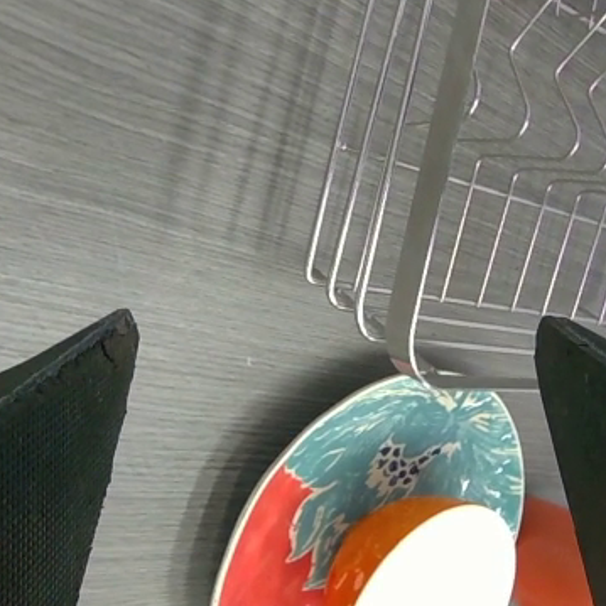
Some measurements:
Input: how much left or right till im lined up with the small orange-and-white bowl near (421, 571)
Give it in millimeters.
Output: right: 34 mm
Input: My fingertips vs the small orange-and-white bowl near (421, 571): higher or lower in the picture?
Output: higher
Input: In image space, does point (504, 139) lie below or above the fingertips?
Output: above
